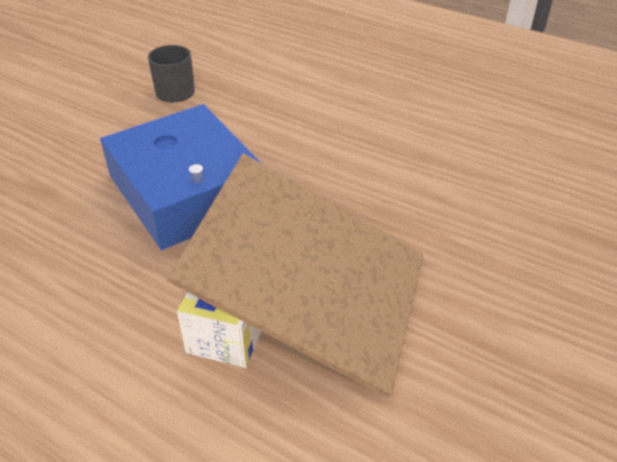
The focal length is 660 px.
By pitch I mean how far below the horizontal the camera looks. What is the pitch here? 43 deg.
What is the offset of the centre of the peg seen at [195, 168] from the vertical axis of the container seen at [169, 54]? 6.5 inches.
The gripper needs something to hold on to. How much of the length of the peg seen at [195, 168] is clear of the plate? 0.3 inches.
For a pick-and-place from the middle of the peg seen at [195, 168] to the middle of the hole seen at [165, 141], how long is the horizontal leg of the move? 1.9 inches.
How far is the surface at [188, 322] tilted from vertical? 0 deg.
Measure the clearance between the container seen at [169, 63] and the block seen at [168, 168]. 2.4 inches.
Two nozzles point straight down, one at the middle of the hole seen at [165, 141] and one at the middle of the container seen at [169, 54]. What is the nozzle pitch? 4.7 inches.
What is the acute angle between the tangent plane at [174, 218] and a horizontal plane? 90 deg.
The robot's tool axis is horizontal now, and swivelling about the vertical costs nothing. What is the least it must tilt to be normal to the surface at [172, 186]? 90 deg.
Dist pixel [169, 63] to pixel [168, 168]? 6.6 inches.
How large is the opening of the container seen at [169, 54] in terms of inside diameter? 1.3 inches.
